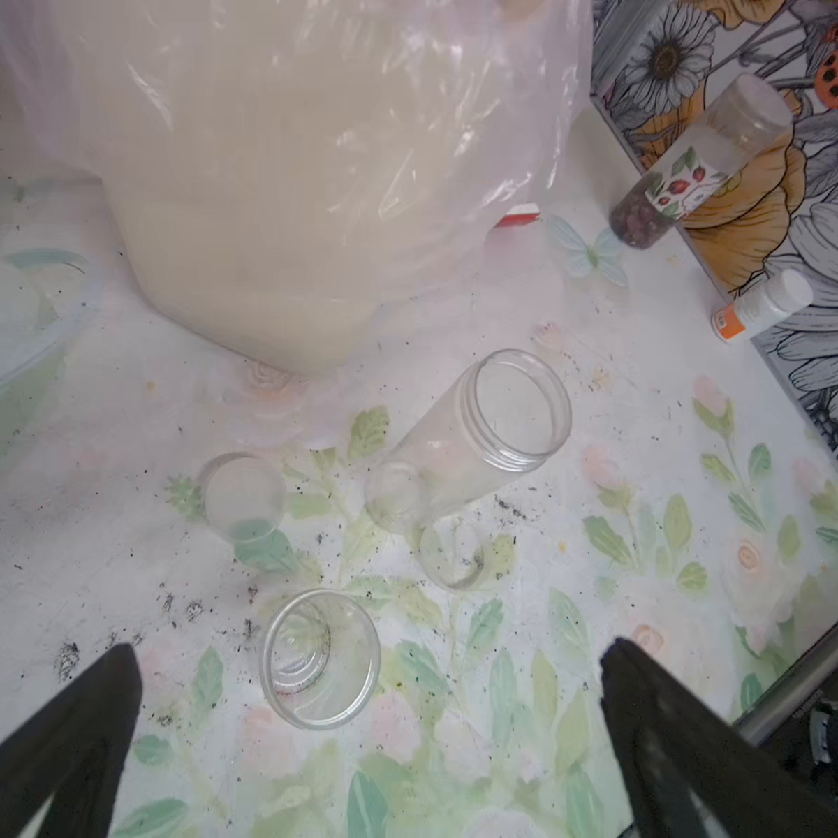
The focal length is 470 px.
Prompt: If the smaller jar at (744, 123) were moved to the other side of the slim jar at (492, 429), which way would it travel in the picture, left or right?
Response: Left

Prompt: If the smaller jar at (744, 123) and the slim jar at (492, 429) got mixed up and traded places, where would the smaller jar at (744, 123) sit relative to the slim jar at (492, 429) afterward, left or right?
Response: Left

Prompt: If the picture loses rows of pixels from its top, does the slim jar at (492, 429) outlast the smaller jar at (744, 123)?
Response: Yes

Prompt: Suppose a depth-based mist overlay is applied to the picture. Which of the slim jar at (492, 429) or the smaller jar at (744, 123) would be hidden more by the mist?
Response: The smaller jar

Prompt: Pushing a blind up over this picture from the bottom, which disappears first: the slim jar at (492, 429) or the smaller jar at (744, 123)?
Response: The slim jar

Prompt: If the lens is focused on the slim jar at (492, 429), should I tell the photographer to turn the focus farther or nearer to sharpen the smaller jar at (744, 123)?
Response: Farther

